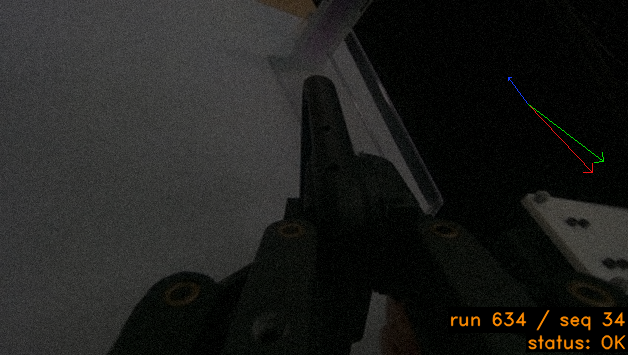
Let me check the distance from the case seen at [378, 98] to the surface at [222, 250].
421 mm
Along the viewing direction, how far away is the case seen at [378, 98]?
563 mm
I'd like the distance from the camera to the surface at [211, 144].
267 mm
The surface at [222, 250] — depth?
234 mm
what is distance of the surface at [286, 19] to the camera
450 mm
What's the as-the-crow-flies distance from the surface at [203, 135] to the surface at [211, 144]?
9 mm
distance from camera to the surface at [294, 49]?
363 mm
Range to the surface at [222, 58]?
322 mm
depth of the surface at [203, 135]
265 mm
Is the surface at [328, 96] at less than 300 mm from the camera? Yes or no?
yes
